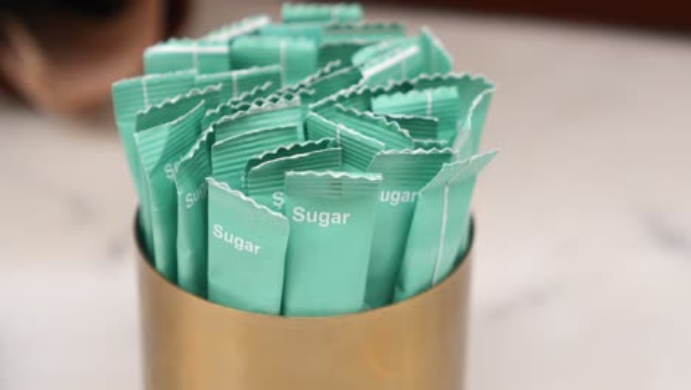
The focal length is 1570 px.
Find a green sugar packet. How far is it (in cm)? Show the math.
Pixel: (164, 173)
Edges: (160, 271), (170, 102)
Span in pixels = sqrt((170 - 160)**2 + (271 - 102)**2) = 169 px
Physical span ~ 3.9 cm
Distance from the camera = focal length * physical span / span in pixels = 1570 * 3.9 / 169 = 36.2 cm
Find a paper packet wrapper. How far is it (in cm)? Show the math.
Pixel: (439, 226)
Edges: (405, 299), (474, 155)
Span in pixels = sqrt((474 - 405)**2 + (299 - 155)**2) = 160 px
Physical span ~ 3.7 cm
Distance from the camera = focal length * physical span / span in pixels = 1570 * 3.7 / 160 = 36.3 cm
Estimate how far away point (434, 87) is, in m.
0.391
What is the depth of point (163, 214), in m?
0.369
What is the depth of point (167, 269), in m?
0.379
